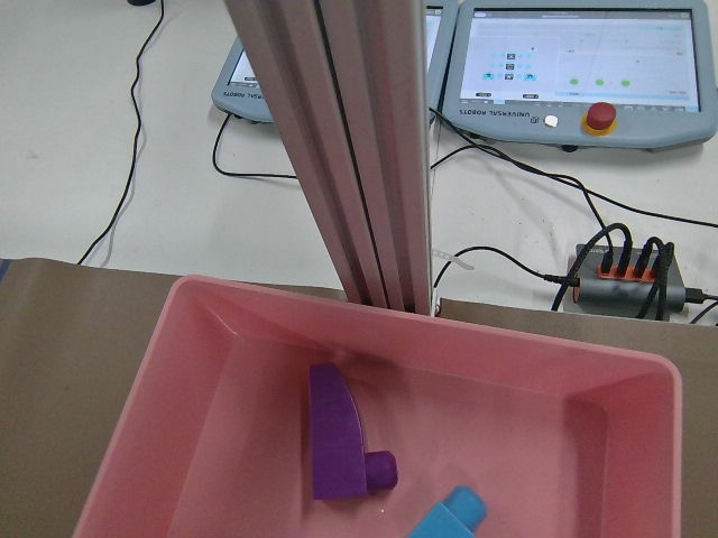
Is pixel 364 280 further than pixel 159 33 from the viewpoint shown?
No

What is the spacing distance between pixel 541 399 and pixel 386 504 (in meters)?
0.138

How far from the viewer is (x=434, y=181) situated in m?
0.618

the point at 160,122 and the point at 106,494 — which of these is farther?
the point at 160,122

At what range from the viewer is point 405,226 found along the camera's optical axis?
0.277m

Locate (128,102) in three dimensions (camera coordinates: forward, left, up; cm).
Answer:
(75.3, 33.7, 24.0)

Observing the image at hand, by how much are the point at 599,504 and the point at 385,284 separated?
21.1cm

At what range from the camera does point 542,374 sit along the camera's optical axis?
0.357m

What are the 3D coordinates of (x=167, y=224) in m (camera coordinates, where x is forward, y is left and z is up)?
(0.647, 0.240, 0.053)

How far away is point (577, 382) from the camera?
0.354m

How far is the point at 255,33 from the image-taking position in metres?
0.176

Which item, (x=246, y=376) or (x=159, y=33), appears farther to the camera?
(x=159, y=33)

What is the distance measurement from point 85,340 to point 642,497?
452 mm

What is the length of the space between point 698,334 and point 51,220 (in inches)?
28.72

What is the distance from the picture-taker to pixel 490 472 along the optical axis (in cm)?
37.3

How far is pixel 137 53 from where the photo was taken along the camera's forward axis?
0.798 m

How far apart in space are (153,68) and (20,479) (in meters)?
0.591

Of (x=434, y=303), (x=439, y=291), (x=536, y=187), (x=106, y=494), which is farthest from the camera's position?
(x=536, y=187)

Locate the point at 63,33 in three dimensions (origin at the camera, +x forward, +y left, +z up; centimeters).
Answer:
(84.7, 48.7, 38.5)

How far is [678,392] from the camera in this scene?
287mm

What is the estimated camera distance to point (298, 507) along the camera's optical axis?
0.381 meters

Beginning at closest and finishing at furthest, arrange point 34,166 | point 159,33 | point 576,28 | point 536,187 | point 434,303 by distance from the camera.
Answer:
point 434,303
point 536,187
point 576,28
point 34,166
point 159,33

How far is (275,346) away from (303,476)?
10.6 cm
